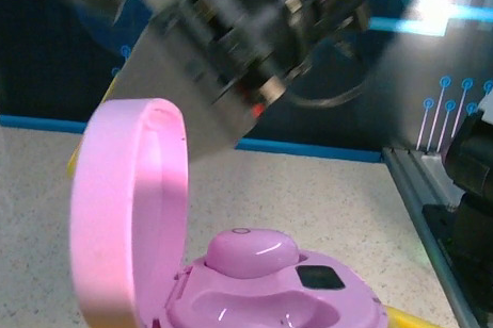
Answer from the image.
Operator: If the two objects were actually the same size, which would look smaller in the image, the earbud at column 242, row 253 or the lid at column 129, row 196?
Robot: The earbud.
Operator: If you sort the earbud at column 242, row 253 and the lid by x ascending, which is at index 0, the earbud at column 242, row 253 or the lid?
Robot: The lid.
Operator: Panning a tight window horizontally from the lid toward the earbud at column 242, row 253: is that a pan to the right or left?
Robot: Right.
